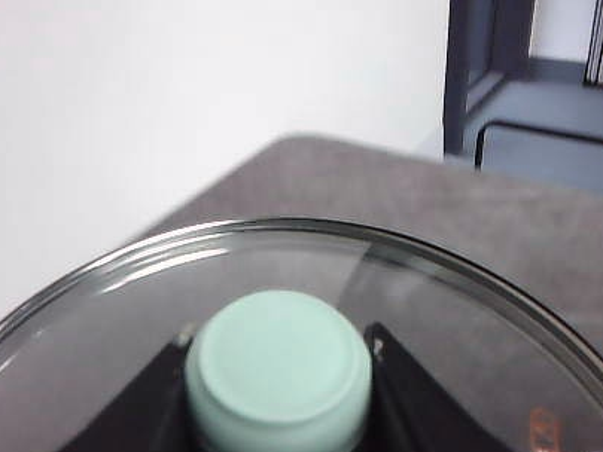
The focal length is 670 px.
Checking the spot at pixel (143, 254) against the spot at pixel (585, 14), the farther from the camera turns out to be the spot at pixel (585, 14).
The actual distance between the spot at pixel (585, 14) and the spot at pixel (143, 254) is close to 142 inches.
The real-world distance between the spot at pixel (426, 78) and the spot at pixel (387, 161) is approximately 24 inches.
